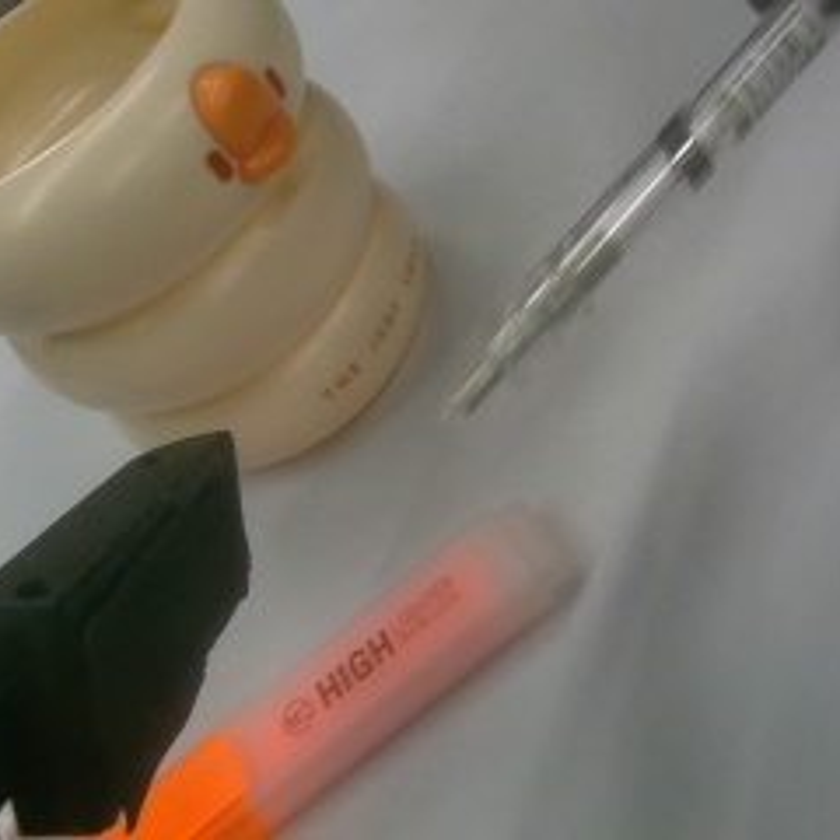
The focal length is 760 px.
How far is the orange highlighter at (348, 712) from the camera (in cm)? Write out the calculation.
True size ≈ 2.3 cm
Opposite edges: (306, 660), (376, 747)
Size in the image = √((376 − 306)² + (747 − 660)²) = 112 px
Distance from the camera = focal length × true size / size in the image = 760 × 2.3 / 112 = 15.6 cm
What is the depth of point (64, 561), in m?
0.07
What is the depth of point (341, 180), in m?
0.17
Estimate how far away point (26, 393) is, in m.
0.27
